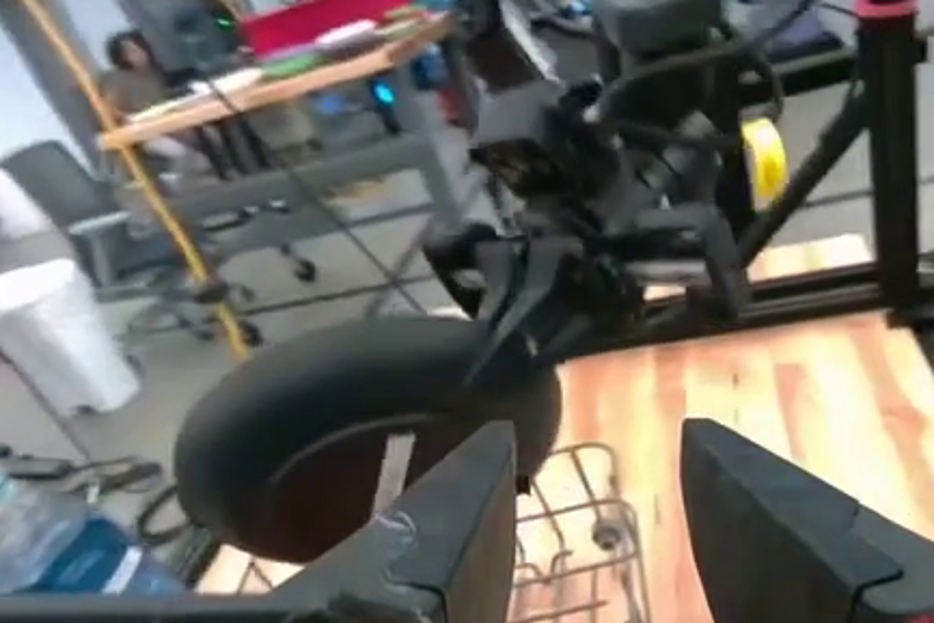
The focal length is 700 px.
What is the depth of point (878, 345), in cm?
72.7
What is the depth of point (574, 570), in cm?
56.1
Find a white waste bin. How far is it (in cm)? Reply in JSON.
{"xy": [35, 309], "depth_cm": 237.4}
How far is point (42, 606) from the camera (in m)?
0.035
